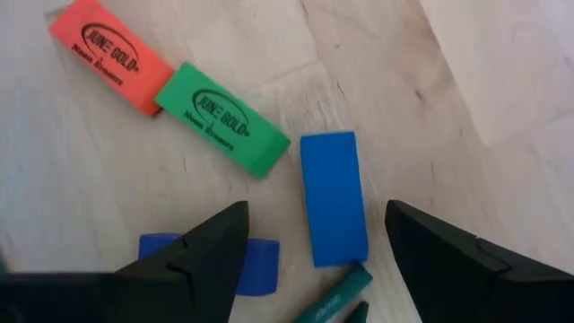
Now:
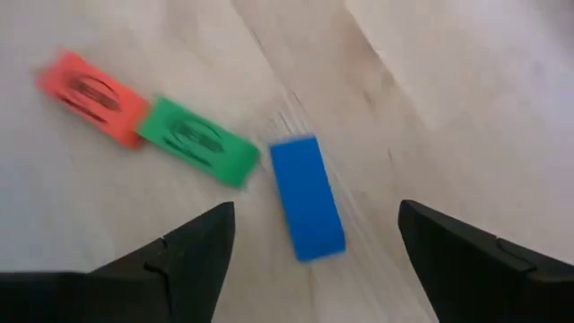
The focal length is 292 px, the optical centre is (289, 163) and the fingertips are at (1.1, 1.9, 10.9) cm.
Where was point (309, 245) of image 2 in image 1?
[328, 251]
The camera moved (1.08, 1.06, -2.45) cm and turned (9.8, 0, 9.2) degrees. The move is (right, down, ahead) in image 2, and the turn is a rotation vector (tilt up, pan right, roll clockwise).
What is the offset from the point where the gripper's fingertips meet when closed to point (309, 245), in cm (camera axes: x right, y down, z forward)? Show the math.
In image 1: (328, 251)
Lens distortion: small
Corrected for the turn = (328, 251) rotated by (-9.8, 0, -9.2) degrees = (349, 301)
Shift in y = 301 - 245 = 56 px
Pixels from centre = 301 - 163 = 138 px
Depth = (focal length * move down - pixels from centre * move ahead) / shift = (292 * 1.06 - 138 * (-2.45)) / 56 = (309.52 - (-338.1)) / 56 = 647.62 / 56 = 11.6 cm
Right of the camera = (x - centre x) * depth / focal length = (309 - 289) * 11.6 / 292 = 0.8 cm
Down from the camera = (y - centre y) * depth / focal length = (245 - 163) * 11.6 / 292 = 3.3 cm
From the fingertips = (right, down, depth) - fingertips = (0.8, 3.3, 11.6) - (1.1, 1.9, 10.9) = (-0.3, 1.4, 0.7) cm
Between the fingers? maybe
